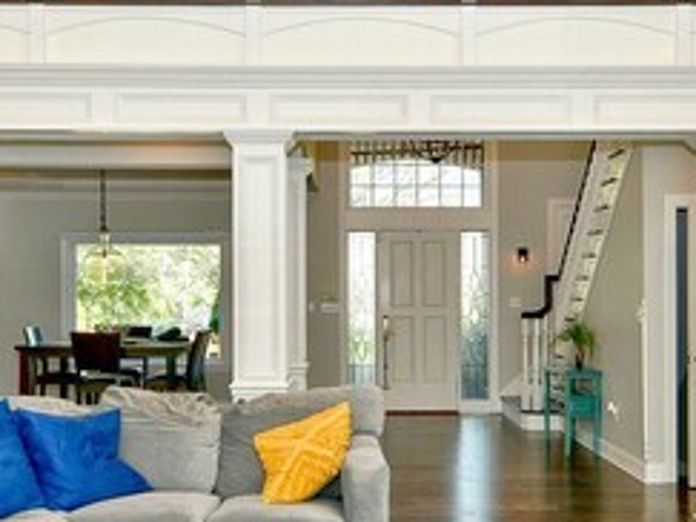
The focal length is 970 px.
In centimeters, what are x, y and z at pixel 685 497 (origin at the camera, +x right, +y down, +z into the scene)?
(214, 150, 608)

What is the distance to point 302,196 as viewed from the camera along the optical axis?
7.10 m

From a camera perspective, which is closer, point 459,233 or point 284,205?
point 284,205

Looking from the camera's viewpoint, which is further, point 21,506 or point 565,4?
point 565,4

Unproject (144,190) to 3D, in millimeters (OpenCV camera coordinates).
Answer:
(-2243, -762, 10702)

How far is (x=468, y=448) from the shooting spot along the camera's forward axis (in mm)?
8205

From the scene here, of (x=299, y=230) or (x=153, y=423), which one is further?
(x=299, y=230)

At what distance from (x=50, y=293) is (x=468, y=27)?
7098mm

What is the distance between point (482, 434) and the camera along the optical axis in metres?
9.04

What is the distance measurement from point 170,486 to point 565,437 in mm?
4761

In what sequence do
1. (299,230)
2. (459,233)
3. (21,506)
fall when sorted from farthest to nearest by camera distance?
(459,233)
(299,230)
(21,506)

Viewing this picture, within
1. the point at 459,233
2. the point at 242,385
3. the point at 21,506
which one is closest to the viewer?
the point at 21,506

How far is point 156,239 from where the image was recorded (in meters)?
10.9

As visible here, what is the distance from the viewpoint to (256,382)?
5.21 metres

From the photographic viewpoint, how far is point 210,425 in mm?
4390

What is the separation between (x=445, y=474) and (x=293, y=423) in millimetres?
2946

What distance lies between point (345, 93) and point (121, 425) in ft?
6.97

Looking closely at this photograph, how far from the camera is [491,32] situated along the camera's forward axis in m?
5.29

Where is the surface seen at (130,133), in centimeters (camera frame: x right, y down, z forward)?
(-118, -68, 527)

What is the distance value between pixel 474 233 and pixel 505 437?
2.83 meters

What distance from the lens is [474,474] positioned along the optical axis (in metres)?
7.01

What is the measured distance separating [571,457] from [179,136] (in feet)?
13.6

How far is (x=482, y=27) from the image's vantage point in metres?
5.29
